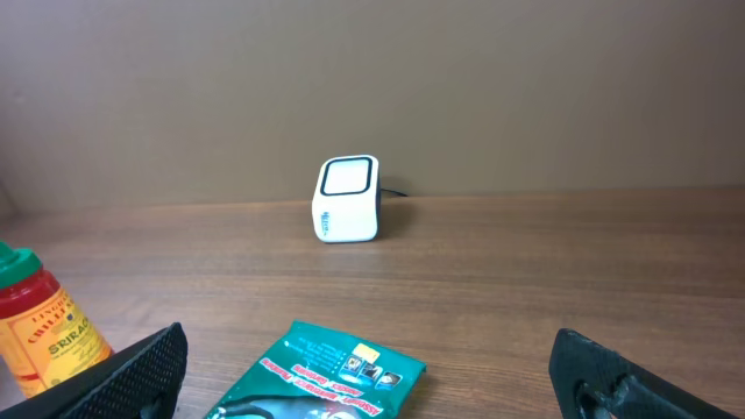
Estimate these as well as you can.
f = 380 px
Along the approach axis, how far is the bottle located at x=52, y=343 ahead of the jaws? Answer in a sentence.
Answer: Counting only the direction the gripper points, the bottle located at x=52, y=343 is ahead of the jaw tips by 13.1 centimetres.
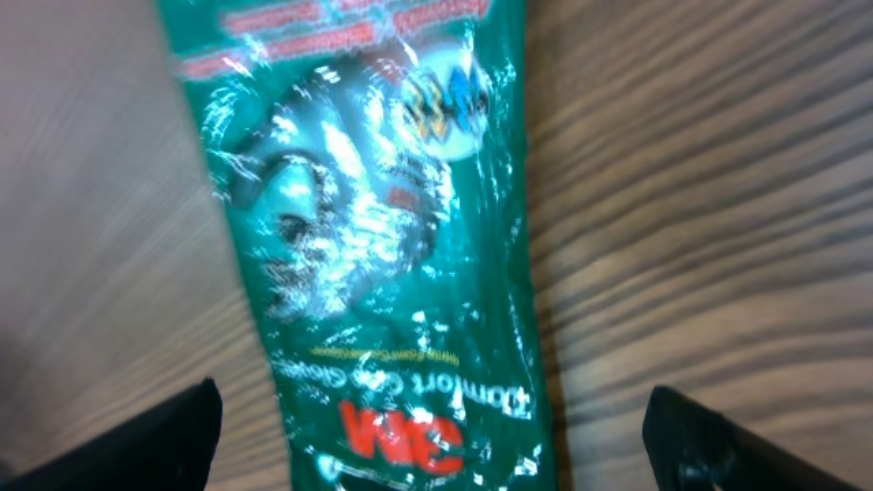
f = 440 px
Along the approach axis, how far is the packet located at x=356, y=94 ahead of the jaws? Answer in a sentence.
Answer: Counting only the direction the gripper points, the packet located at x=356, y=94 is ahead of the jaw tips by 7.9 centimetres.
